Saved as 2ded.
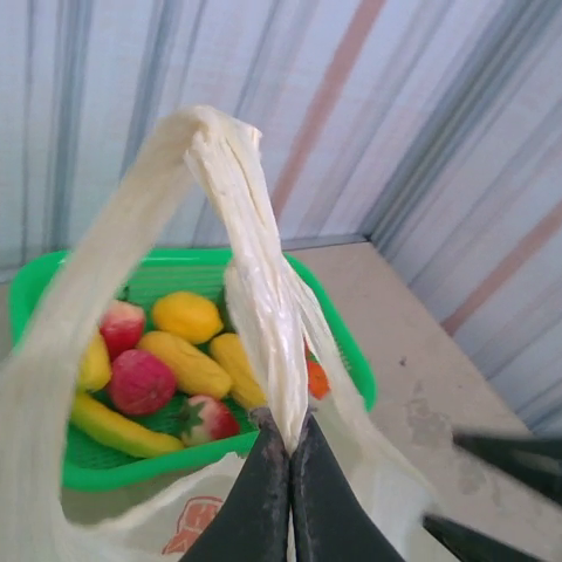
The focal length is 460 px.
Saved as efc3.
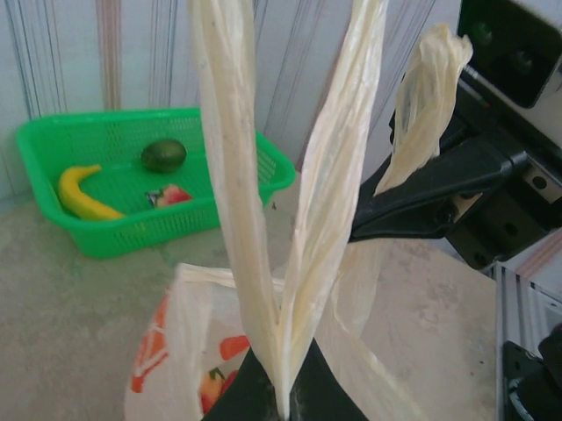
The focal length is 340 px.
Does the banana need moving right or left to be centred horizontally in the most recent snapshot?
Right.
